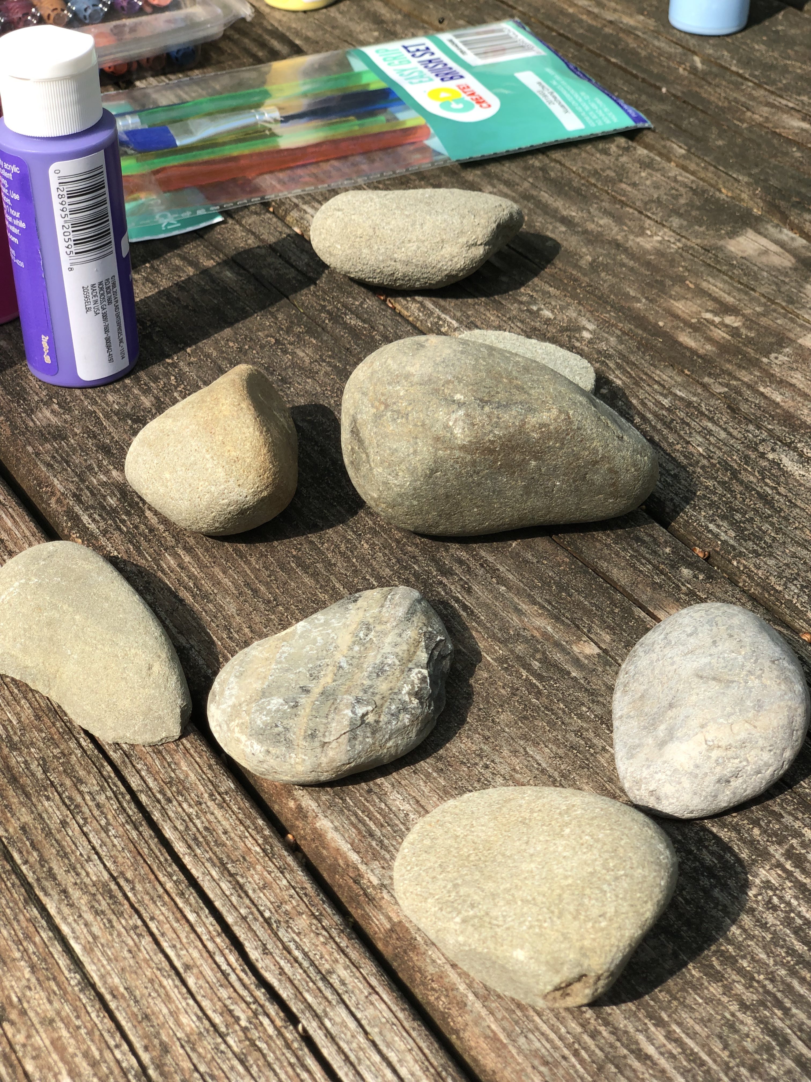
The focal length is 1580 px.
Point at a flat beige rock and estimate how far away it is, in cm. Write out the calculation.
Pixel: (536, 888)
Endpoints: (394, 875), (668, 899)
Apparent span = sqrt((668 - 394)^2 + (899 - 875)^2) = 275 px
Actual span ≈ 5.8 cm
Depth = focal length * actual span / apparent span = 1580 * 5.8 / 275 = 33.3 cm
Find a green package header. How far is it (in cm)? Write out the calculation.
Pixel: (495, 91)
Endpoints: (350, 54), (649, 123)
Apparent span = sqrt((649 - 350)^2 + (123 - 54)^2) = 307 px
Actual span ≈ 11.2 cm
Depth = focal length * actual span / apparent span = 1580 * 11.2 / 307 = 57.6 cm
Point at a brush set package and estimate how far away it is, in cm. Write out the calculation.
Pixel: (346, 120)
Endpoints: (121, 159), (636, 112)
Apparent span = sqrt((636 - 121)^2 + (159 - 112)^2) = 517 px
Actual span ≈ 18.3 cm
Depth = focal length * actual span / apparent span = 1580 * 18.3 / 517 = 55.9 cm
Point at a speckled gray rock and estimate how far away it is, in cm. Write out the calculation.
Pixel: (486, 441)
Endpoints: (341, 415), (656, 475)
Apparent span = sqrt((656 - 341)^2 + (475 - 415)^2) = 321 px
Actual span ≈ 8.2 cm
Depth = focal length * actual span / apparent span = 1580 * 8.2 / 321 = 40.4 cm
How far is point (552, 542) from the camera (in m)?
0.41
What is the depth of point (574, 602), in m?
0.40
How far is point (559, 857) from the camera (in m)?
0.33
